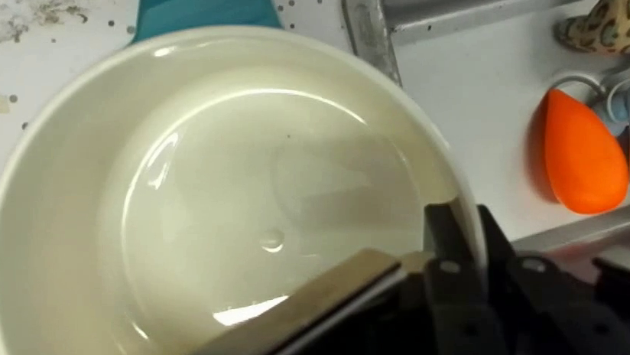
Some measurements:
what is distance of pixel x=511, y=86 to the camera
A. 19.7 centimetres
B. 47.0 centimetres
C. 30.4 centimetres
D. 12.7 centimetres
C. 30.4 centimetres

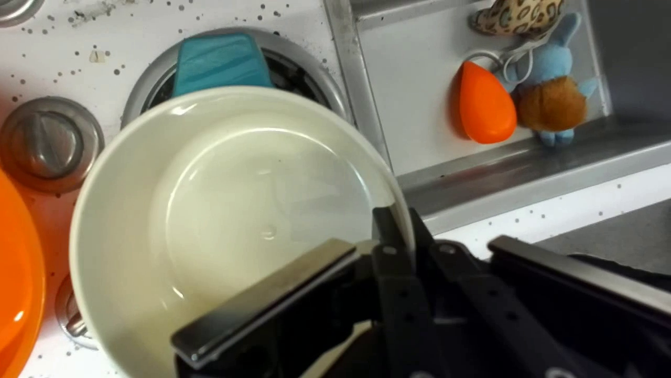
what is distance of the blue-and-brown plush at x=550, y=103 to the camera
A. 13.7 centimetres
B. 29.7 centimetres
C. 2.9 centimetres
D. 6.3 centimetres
B. 29.7 centimetres

